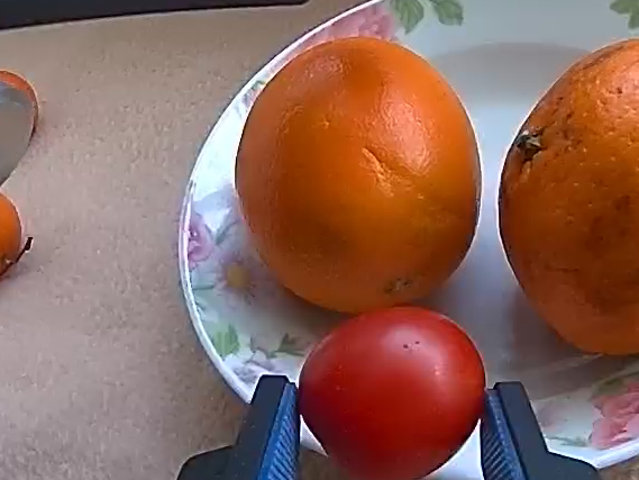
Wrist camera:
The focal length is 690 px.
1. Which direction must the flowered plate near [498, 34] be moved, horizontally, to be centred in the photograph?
Left.
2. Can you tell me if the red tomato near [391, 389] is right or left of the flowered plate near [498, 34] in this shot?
Left.
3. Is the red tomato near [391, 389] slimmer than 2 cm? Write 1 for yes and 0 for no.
0
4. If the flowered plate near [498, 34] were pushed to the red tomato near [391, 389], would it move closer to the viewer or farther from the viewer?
Closer.
